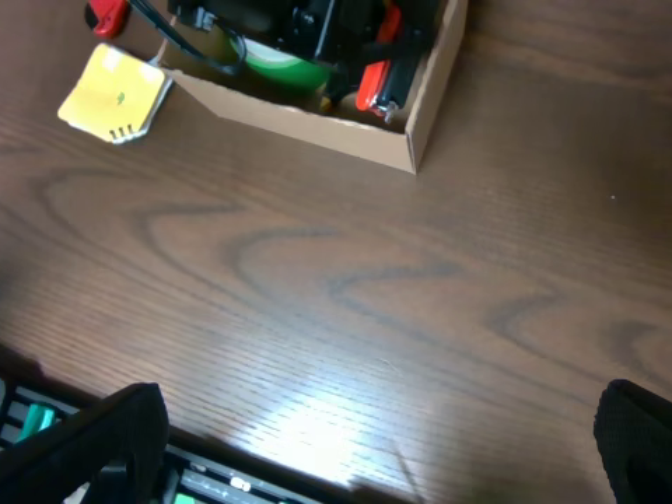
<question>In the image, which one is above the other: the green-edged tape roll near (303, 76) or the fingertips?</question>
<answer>The green-edged tape roll near (303, 76)</answer>
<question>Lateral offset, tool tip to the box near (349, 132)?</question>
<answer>Left: 2.2 cm</answer>
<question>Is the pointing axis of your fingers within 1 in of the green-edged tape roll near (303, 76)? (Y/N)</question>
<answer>N</answer>
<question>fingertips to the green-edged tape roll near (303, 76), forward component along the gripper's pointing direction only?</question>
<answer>31.4 cm</answer>
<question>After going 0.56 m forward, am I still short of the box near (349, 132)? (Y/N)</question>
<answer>N</answer>
